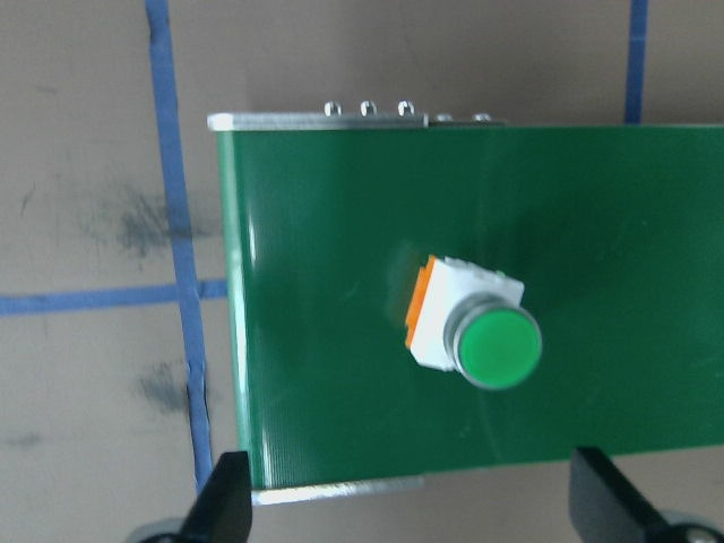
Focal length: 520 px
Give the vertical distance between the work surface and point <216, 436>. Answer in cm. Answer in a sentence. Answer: Its height is 0.0 centimetres.
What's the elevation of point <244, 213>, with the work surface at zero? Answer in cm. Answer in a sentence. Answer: It's 7.1 centimetres up.
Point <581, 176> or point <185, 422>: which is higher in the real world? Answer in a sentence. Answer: It's point <581, 176>.
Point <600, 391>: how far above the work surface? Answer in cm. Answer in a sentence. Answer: It's 7.3 centimetres up.
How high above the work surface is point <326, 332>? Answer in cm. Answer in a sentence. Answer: It's 7.2 centimetres up.
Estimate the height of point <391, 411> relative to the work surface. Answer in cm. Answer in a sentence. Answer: It's 7.3 centimetres up.
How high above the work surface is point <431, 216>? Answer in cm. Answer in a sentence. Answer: It's 7.1 centimetres up.
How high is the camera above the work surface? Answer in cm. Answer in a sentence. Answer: It's 27.2 centimetres up.
